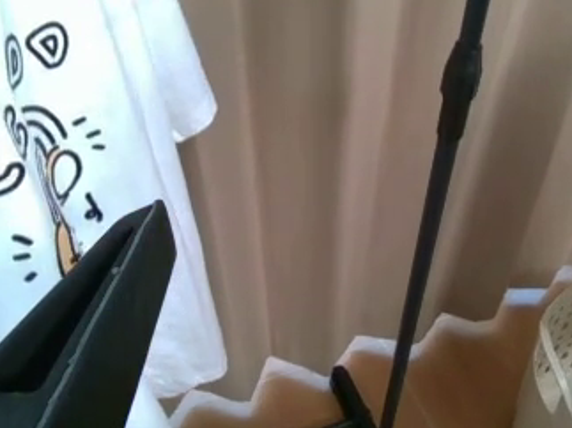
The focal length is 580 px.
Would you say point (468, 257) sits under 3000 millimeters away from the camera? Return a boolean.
True
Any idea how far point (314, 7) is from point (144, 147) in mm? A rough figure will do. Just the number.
261
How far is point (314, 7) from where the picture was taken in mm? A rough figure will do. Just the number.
686
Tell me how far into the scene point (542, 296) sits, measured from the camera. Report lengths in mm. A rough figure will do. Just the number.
1374
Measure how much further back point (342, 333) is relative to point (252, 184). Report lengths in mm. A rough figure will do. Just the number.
295
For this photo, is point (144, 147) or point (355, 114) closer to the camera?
point (144, 147)
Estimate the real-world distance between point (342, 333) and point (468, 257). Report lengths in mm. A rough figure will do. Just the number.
304
